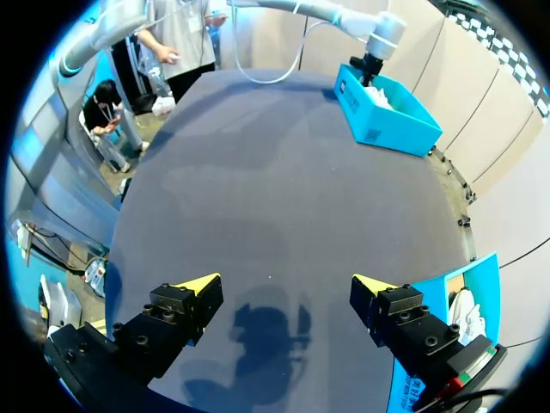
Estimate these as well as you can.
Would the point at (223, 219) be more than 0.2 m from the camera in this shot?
Yes

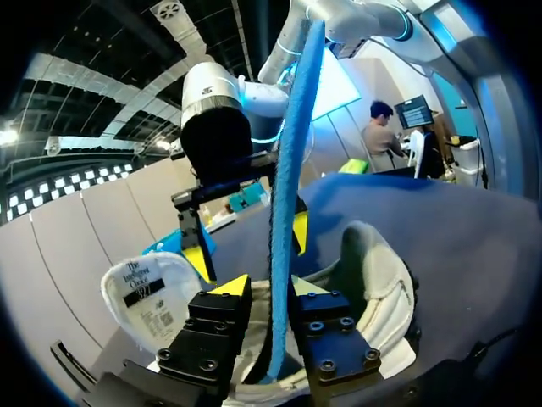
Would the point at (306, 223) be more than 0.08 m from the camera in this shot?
Yes

